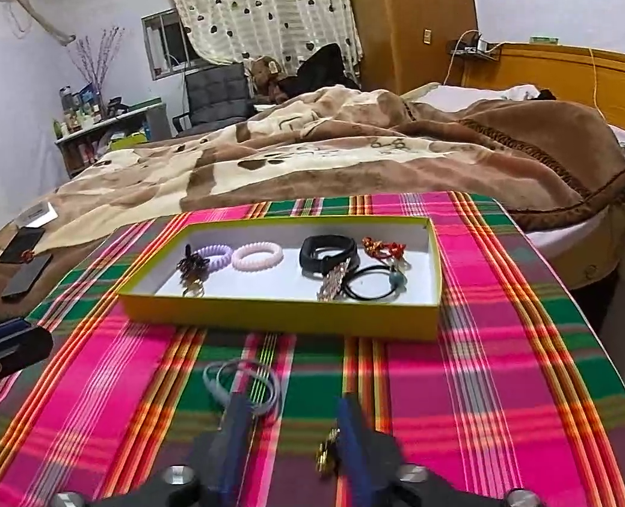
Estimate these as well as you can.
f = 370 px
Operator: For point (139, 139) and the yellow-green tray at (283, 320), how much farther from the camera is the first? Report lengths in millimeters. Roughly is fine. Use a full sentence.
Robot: Point (139, 139) is farther from the camera than the yellow-green tray at (283, 320) by 1932 millimetres.
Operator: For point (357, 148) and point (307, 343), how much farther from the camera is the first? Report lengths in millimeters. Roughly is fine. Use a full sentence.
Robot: Point (357, 148) is farther from the camera than point (307, 343) by 797 millimetres.
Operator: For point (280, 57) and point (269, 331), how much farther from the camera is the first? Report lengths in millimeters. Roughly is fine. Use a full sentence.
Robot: Point (280, 57) is farther from the camera than point (269, 331) by 2162 millimetres.
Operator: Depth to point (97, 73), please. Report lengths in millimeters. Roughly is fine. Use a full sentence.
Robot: Along the camera's viewing axis, point (97, 73) is 2268 millimetres out.
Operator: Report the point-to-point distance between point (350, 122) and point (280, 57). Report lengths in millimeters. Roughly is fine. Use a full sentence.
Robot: The distance separating point (350, 122) and point (280, 57) is roughly 1580 millimetres.
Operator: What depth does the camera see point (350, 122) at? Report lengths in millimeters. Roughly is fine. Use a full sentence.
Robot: Seen from the camera, point (350, 122) lies at a depth of 1262 millimetres.
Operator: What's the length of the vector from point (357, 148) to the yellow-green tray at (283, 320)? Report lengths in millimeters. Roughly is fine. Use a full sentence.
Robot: The vector from point (357, 148) to the yellow-green tray at (283, 320) has a length of 885 millimetres.
